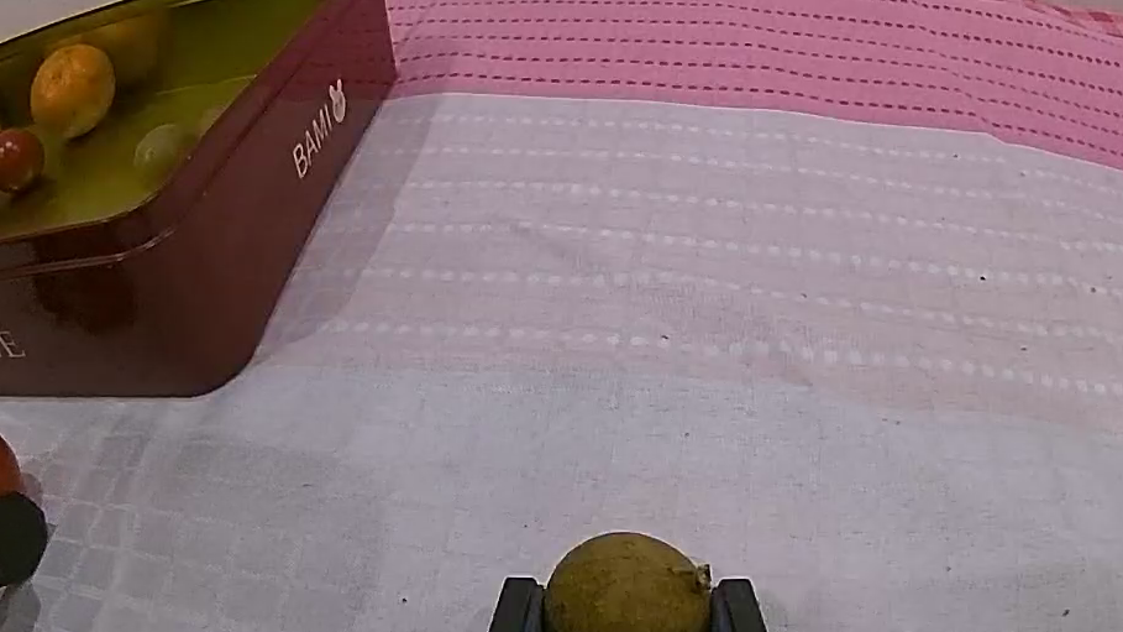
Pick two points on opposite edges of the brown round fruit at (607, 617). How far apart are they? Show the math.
Actual size ≈ 2.5 cm
Edge pixels: (545, 617), (709, 617)
Size in pixels = 709 - 545 = 164 px
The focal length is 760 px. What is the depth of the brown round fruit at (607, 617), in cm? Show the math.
Distance = focal length · actual size / size in pixels = 760 · 2.5 / 164 = 11.6 cm
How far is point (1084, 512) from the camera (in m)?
0.14
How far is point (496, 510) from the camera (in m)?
0.14
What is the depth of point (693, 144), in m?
0.23
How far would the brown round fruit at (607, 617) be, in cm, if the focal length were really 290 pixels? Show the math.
Distance = focal length · actual size / size in pixels = 290 · 2.5 / 164 = 4.4 cm
